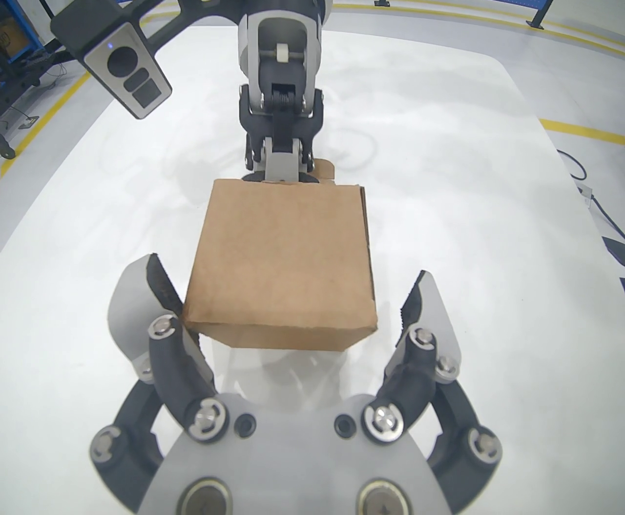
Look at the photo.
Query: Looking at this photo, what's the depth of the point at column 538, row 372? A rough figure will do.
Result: around 16 cm
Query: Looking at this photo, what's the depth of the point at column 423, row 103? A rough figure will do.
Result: around 30 cm
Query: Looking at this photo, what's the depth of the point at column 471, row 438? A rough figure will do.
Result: around 6 cm
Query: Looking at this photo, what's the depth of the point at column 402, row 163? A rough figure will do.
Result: around 25 cm
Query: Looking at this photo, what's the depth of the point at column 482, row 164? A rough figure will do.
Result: around 25 cm
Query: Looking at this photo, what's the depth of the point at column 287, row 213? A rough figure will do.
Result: around 12 cm
